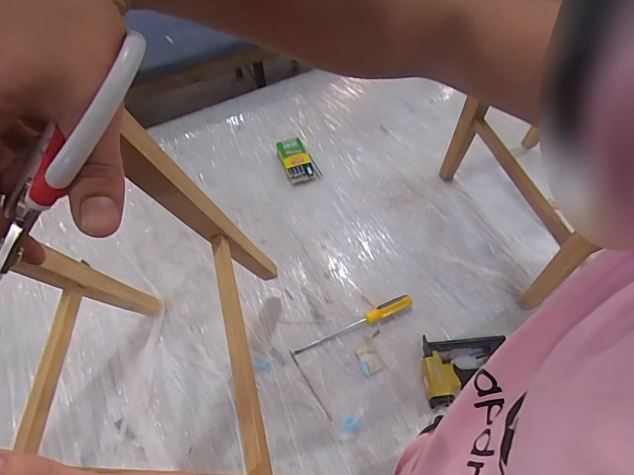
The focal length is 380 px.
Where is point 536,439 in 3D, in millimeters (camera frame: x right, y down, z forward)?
(126, 117, 215)

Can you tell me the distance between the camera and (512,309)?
0.873 metres

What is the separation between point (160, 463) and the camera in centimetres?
70.9

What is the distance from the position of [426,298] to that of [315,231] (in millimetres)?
333

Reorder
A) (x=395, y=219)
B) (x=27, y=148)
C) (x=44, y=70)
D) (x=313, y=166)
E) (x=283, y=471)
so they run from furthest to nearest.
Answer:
(x=313, y=166) > (x=395, y=219) > (x=283, y=471) > (x=27, y=148) > (x=44, y=70)

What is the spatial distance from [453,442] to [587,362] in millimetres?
191

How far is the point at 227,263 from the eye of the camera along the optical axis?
1.977 feet

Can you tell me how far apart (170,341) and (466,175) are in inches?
35.71

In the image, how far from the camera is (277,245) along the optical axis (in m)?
1.009

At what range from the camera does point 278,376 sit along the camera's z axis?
2.654 feet

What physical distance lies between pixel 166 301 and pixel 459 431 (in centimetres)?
73.4

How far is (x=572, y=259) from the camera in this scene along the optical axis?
0.690 m

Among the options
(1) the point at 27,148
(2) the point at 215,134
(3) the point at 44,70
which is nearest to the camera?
(3) the point at 44,70

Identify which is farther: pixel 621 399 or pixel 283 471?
pixel 283 471

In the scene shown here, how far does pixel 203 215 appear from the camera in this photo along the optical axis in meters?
0.588

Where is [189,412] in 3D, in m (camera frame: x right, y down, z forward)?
(-0.254, 0.352, 0.772)

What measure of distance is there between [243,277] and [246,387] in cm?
46.6

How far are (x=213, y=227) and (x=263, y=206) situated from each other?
1.467 feet

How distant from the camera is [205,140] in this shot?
1.206 metres

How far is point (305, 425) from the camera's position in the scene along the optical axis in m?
0.752

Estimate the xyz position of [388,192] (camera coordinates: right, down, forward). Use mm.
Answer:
(204, -126, 1080)

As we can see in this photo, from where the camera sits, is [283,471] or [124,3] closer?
[124,3]

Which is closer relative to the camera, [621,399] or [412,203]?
[621,399]
